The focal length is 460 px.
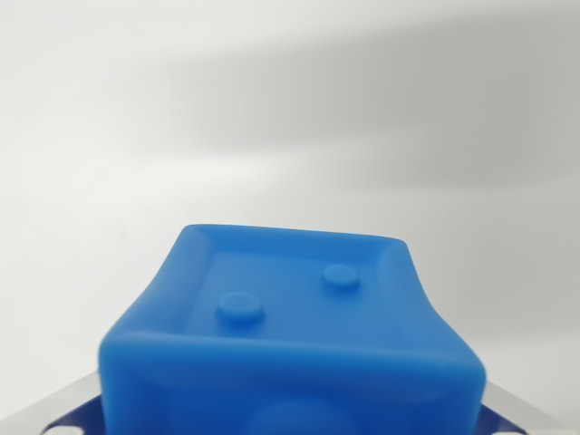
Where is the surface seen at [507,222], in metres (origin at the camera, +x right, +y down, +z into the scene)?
(0.116, 0.002, 0.256)

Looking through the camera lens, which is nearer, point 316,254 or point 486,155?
point 316,254

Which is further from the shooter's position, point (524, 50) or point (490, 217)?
point (490, 217)

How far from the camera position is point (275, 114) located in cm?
24.0

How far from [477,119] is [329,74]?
80 millimetres

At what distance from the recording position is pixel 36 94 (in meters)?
0.238

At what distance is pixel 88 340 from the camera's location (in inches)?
11.01

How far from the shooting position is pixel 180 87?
0.775 ft

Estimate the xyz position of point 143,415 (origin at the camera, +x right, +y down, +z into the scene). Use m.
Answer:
(-0.025, 0.032, 0.076)

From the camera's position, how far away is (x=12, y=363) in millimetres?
285

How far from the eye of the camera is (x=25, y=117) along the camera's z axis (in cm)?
24.1

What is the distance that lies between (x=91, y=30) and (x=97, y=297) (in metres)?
0.147

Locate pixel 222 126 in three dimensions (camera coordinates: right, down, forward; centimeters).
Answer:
(-3.9, -4.9, 24.2)

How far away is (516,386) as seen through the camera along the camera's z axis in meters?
0.287

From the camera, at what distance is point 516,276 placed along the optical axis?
0.265 m

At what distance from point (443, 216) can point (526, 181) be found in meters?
0.047

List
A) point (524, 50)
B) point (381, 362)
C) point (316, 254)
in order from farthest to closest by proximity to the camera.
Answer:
point (524, 50), point (316, 254), point (381, 362)

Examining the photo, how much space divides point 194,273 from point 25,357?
0.251 m

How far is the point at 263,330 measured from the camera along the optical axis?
7.8 cm

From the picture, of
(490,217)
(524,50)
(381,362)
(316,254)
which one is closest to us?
(381,362)

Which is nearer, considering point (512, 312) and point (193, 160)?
point (193, 160)

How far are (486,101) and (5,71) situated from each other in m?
0.245

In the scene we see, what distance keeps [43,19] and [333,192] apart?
16.9 cm
